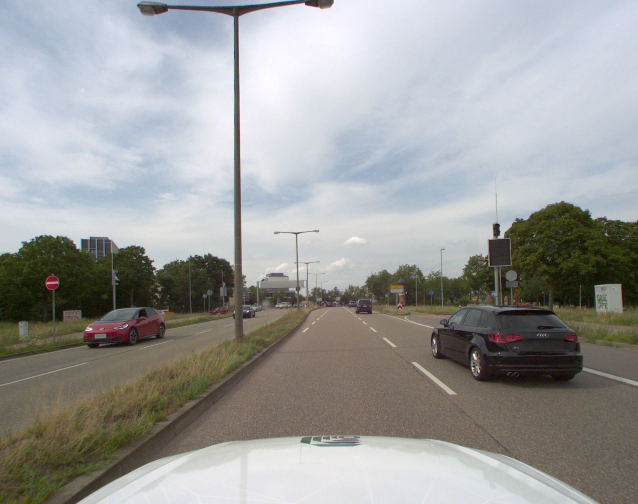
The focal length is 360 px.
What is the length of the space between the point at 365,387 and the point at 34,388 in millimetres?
6457

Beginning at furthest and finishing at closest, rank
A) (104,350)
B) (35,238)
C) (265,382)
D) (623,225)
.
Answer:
1. (35,238)
2. (623,225)
3. (104,350)
4. (265,382)

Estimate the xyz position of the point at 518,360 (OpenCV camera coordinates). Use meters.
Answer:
(3.12, 1.68, 5.48)

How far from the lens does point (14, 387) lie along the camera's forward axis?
726 centimetres

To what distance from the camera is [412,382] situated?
20.9 ft

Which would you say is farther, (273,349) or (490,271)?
(490,271)

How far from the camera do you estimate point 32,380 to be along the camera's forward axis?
26.0 feet

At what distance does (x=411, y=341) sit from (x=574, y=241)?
3308 cm

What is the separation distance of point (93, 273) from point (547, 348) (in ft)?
198

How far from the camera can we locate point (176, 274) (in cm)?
6988

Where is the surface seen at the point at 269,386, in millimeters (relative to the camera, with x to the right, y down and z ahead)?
(-890, 2371, 6287)

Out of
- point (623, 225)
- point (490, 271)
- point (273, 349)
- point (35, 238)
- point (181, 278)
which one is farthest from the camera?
point (490, 271)

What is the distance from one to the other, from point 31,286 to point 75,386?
56.1 metres

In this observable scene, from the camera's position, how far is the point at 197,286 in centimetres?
7061

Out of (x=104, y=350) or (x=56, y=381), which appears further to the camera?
(x=104, y=350)

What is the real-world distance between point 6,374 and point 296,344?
796cm

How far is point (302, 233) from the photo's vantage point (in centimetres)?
4605

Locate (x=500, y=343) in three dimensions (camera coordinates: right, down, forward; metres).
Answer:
(2.90, 1.44, 5.61)

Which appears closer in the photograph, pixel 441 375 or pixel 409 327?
pixel 441 375

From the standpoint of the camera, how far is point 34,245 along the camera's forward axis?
50.4m

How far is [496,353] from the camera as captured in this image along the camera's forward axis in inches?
228

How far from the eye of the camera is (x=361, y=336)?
14.7 m

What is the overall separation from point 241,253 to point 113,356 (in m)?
5.43
